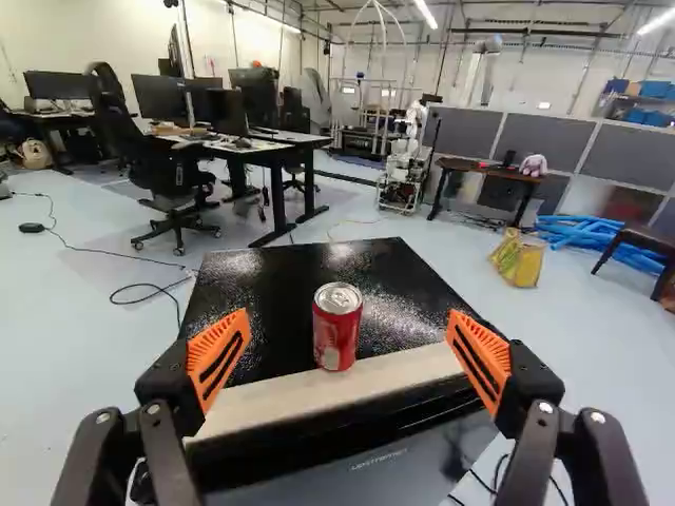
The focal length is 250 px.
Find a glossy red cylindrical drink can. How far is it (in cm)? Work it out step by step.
Pixel: (338, 330)
Edges: (337, 281), (337, 371)
Size in the image = 371 - 281 = 90 px
Real size ≈ 11.0 cm
Depth = focal length · real size / size in the image = 250 · 11.0 / 90 = 30.6 cm
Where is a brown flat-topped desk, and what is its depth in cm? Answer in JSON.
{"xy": [486, 169], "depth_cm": 260.7}
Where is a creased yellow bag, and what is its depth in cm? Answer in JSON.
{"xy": [519, 259], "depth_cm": 189.6}
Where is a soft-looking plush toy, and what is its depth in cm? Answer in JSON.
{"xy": [533, 164], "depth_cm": 244.4}
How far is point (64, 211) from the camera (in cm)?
245.5
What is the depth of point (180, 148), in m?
1.597
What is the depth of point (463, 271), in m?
2.081
